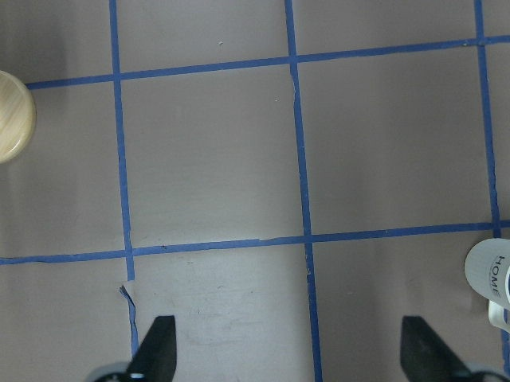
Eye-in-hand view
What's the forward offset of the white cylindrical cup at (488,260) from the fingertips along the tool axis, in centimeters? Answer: That'd be 25.7 cm.
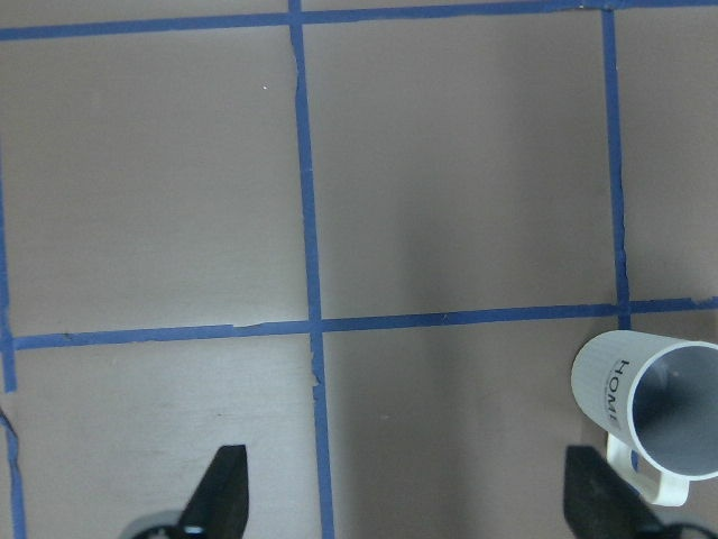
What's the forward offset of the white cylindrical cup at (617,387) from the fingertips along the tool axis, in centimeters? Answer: That'd be 16.5 cm.
